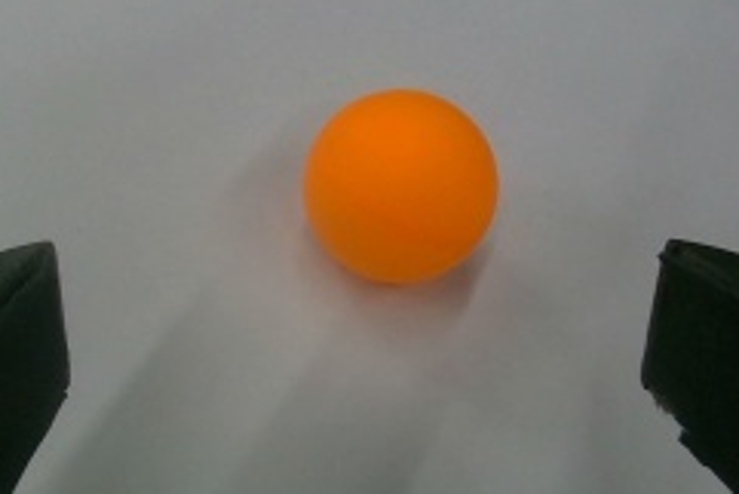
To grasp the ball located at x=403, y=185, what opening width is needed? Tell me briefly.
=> Somewhere near 0.038 m.
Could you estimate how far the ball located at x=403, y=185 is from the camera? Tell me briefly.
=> Looks like 0.124 m.
